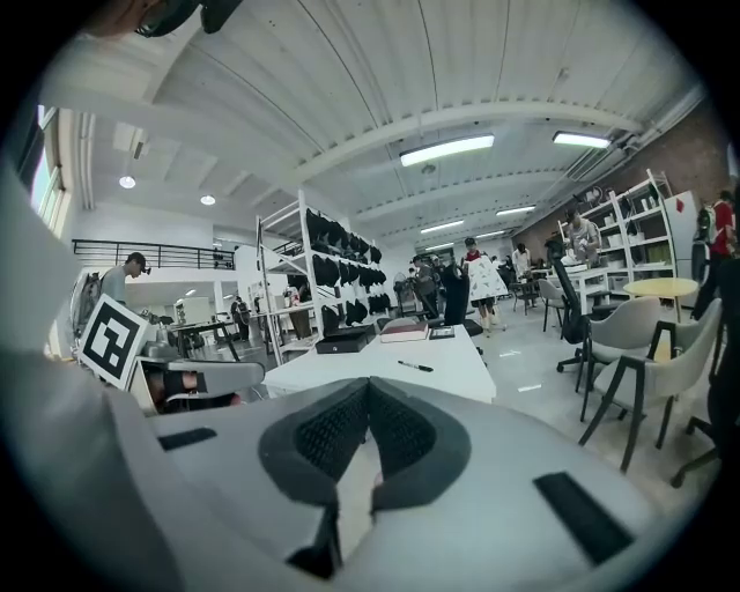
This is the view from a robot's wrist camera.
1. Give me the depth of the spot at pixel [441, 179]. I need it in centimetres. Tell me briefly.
Relative to the camera, the spot at pixel [441, 179] sits at a depth of 282.9cm.
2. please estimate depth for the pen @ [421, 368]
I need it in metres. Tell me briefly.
Looking through the camera, the pen @ [421, 368] is about 0.474m away.
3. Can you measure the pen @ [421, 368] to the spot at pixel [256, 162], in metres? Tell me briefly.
A straight line from the pen @ [421, 368] to the spot at pixel [256, 162] would be 2.530m long.
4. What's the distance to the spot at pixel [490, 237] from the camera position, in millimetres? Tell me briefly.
Looking through the camera, the spot at pixel [490, 237] is about 4117mm away.
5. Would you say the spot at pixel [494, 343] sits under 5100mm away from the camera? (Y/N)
Y
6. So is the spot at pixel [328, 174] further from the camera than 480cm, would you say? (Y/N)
N
